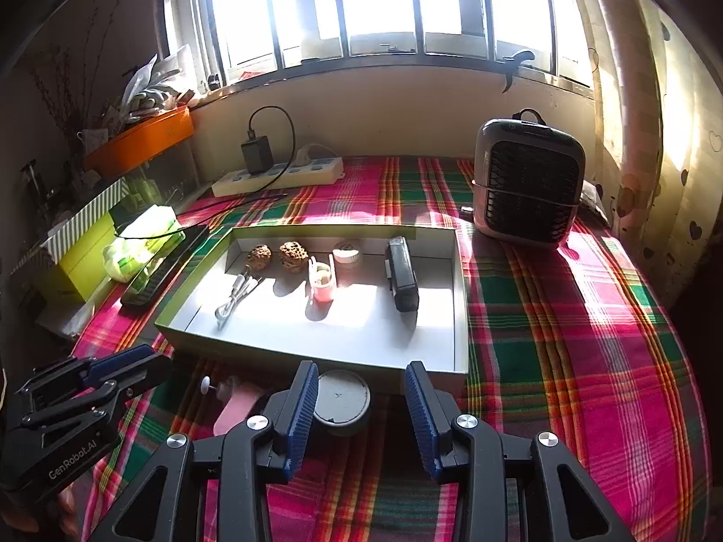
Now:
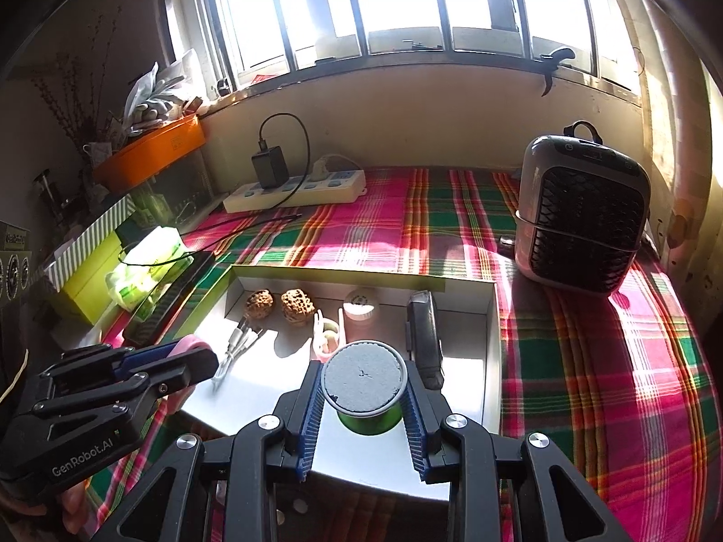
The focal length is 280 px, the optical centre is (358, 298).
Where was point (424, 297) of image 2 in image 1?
[399, 241]
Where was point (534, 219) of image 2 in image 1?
[486, 183]
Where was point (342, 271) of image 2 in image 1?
[331, 225]
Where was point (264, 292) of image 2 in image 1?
[264, 247]
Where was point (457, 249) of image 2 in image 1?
[424, 215]
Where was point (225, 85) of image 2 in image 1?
[215, 80]
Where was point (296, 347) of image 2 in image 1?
[292, 288]
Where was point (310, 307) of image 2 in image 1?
[304, 255]
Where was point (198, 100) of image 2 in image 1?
[190, 92]
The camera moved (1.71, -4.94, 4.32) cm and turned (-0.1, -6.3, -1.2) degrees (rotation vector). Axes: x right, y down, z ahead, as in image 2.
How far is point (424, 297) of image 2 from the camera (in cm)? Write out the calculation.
Same point in image 1: (399, 241)
Lens distortion: small
Corrected for the turn = (399, 241) rotated by (0.1, 6.3, 1.2) degrees = (432, 240)
Parallax in y = 240 - 297 = -57 px
Pixels from centre = 240 - 298 = -58 px
Depth = (focal length · move down - pixels from centre · move ahead) / parallax = (280 · (-4.94) - (-58) · 4.32) / (-57) = (-1383.2 - (-250.56)) / (-57) = -1132.64 / (-57) = 19.9 cm
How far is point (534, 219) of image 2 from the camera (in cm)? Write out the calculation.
Same point in image 1: (486, 183)
Lens distortion: too large to triangulate
Depth by eye ≈ 17.9 cm
